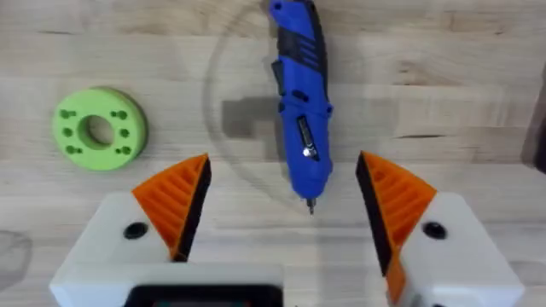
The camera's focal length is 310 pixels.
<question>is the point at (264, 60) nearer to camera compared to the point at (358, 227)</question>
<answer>Yes.</answer>
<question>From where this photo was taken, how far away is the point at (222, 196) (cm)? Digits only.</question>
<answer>37.6</answer>
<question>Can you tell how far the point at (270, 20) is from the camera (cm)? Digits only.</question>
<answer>32.0</answer>
